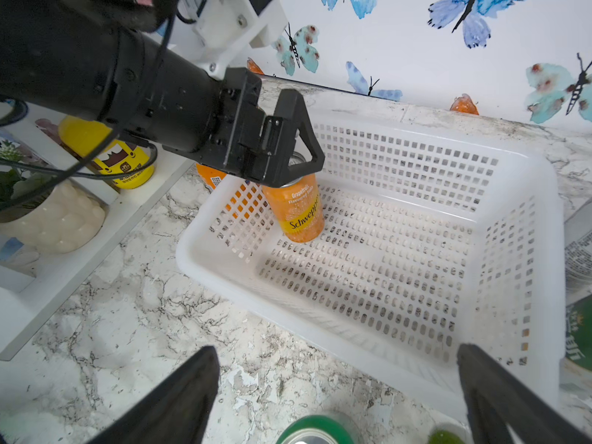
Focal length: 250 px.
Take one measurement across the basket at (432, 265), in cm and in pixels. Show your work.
Actual span ≈ 35.2 cm
Edge pixels: (190, 224), (564, 295)
Span in the image = √((564 − 190)² + (295 − 224)²) = 381 px
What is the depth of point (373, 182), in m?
0.39
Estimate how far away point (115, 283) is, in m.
0.37
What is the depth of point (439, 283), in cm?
31.2
